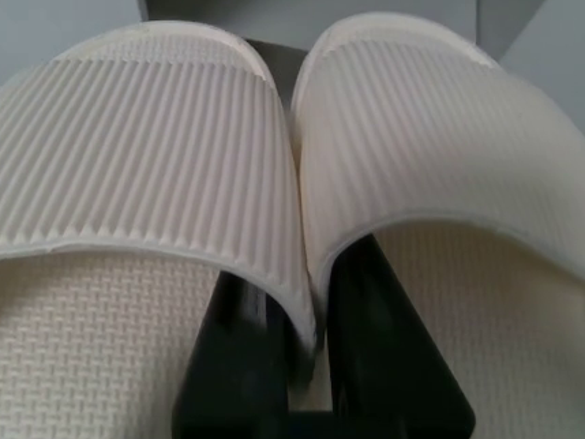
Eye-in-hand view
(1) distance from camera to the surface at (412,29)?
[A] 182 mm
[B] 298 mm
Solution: [A] 182 mm
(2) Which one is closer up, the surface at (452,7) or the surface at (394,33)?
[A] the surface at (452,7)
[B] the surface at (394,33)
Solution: [B] the surface at (394,33)
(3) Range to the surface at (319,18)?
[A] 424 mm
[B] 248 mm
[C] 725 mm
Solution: [A] 424 mm
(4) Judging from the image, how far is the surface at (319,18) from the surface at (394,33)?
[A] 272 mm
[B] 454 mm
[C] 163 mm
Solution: [A] 272 mm
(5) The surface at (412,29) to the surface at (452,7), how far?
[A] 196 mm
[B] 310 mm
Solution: [B] 310 mm
